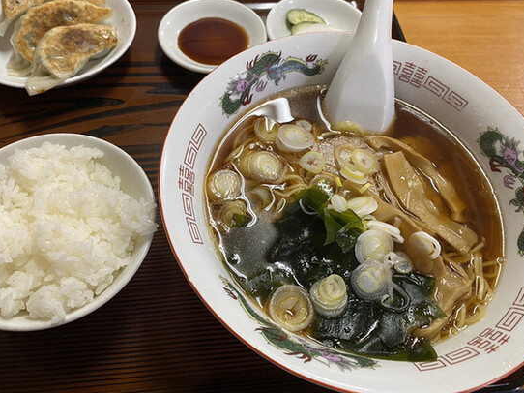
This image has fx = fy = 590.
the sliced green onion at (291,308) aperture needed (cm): 2
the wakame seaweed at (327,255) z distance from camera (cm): 31
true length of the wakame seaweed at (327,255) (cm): 12
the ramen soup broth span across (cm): 17
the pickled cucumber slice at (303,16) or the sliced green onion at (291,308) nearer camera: sliced green onion
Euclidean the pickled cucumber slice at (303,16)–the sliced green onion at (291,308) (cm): 26
